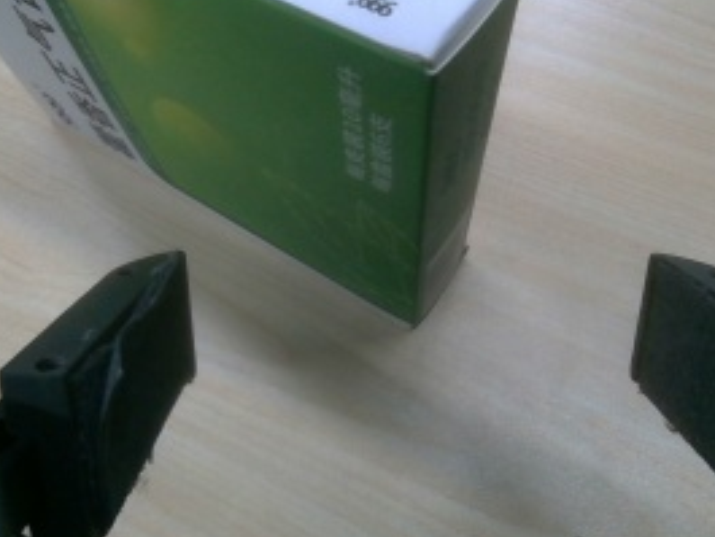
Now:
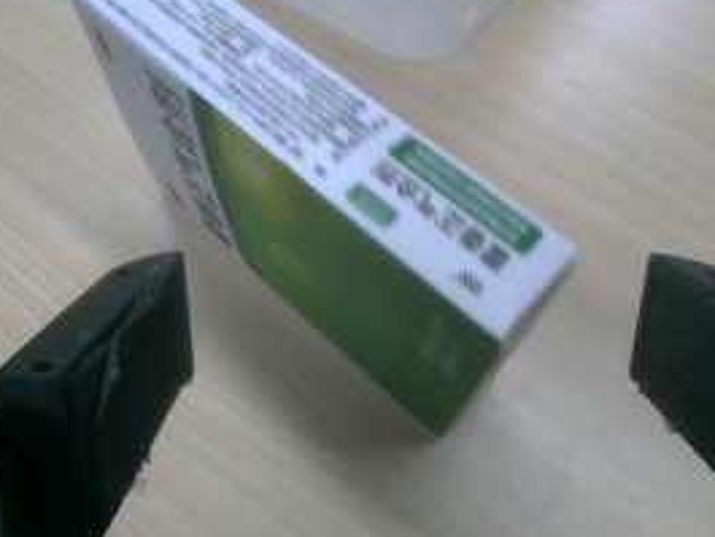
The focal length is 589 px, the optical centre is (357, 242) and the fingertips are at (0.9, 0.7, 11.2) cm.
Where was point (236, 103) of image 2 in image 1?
out of view
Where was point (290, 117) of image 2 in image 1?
out of view
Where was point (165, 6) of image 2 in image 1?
out of view
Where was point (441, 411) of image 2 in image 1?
[401, 272]
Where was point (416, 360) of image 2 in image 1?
[347, 186]
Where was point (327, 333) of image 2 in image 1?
[253, 225]
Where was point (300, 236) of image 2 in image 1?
[175, 61]
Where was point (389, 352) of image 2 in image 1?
[316, 197]
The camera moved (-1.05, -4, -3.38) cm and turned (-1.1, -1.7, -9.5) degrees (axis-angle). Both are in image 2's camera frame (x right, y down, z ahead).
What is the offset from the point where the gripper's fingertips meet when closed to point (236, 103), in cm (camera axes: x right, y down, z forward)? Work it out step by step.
Match in image 1: out of view, so can't triangulate
Estimated depth ~ 13.0 cm
Right of the camera = (x - centre x) * depth / focal length = (236 - 357) * 13.0 / 589 = -2.7 cm
Down from the camera = (y - centre y) * depth / focal length = (103 - 242) * 13.0 / 589 = -3.1 cm
From the fingertips = (right, down, depth) - fingertips = (-2.7, -3.1, 13.0) - (0.9, 0.7, 11.2) = (-3.6, -3.8, 1.8) cm
Would the fingertips close on that exact spot? no
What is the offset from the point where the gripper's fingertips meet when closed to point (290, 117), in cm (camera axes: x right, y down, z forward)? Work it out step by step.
Match in image 1: out of view, so can't triangulate
Estimated depth ~ 12.8 cm
Right of the camera = (x - centre x) * depth / focal length = (290 - 357) * 12.8 / 589 = -1.5 cm
Down from the camera = (y - centre y) * depth / focal length = (117 - 242) * 12.8 / 589 = -2.7 cm
From the fingertips = (right, down, depth) - fingertips = (-1.5, -2.7, 12.8) - (0.9, 0.7, 11.2) = (-2.4, -3.4, 1.6) cm
Would the fingertips close on that exact spot? no
